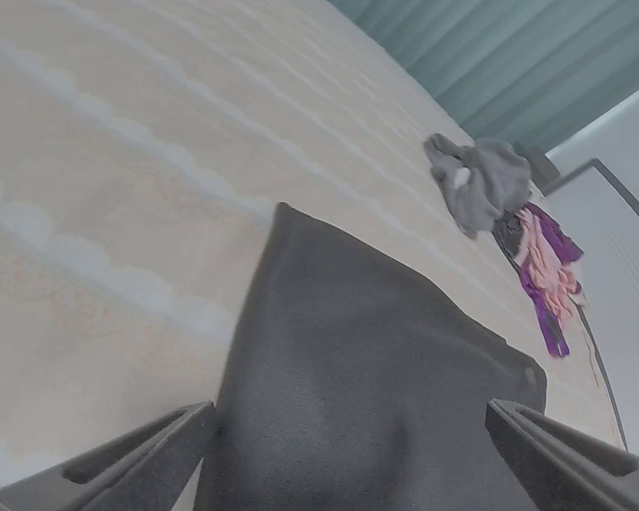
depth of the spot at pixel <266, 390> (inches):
4.4
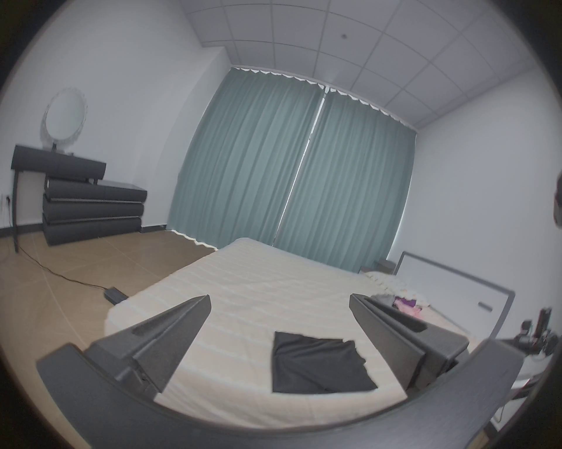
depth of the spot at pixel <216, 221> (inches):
79.1
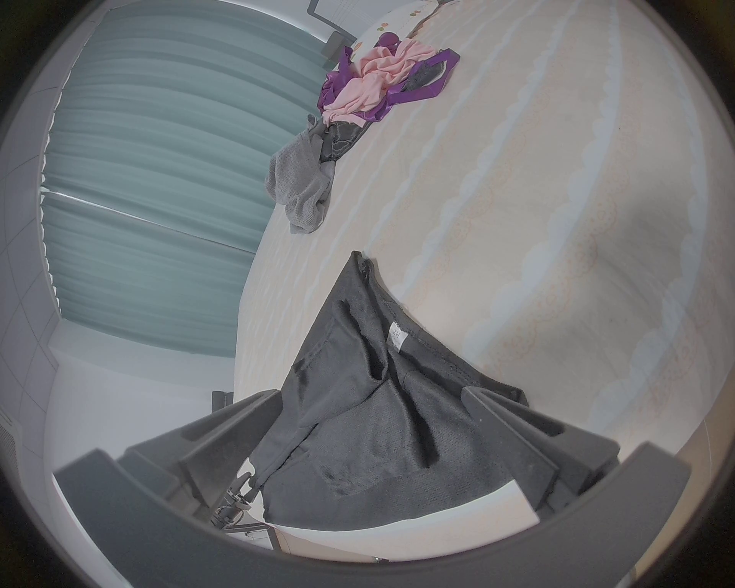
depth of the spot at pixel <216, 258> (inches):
57.2
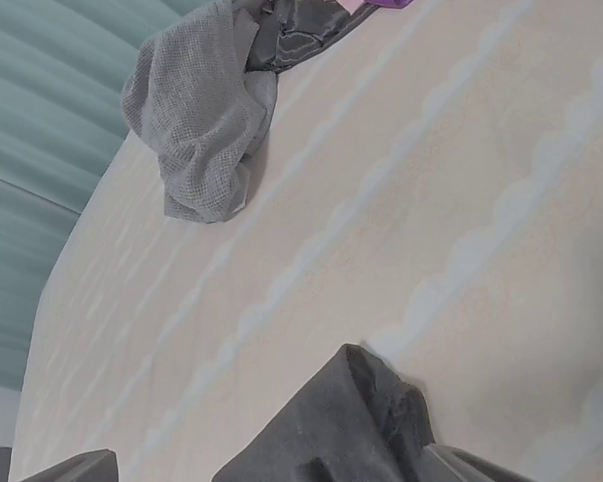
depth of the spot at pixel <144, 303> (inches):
13.1
